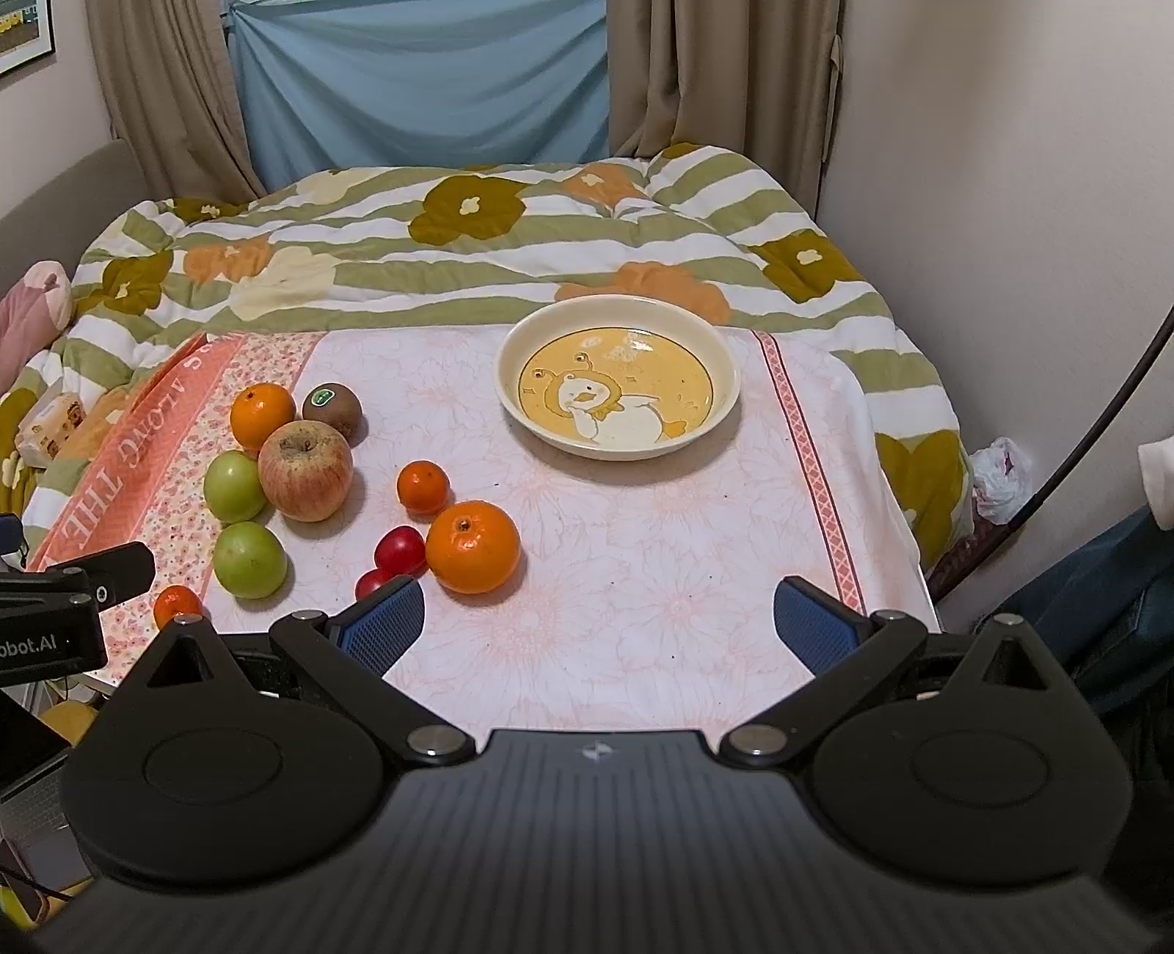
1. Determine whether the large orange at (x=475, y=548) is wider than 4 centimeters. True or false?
true
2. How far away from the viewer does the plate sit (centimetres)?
46.8
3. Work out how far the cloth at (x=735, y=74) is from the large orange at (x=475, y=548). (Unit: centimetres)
136.7
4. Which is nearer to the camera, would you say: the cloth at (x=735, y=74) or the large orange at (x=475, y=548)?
large orange
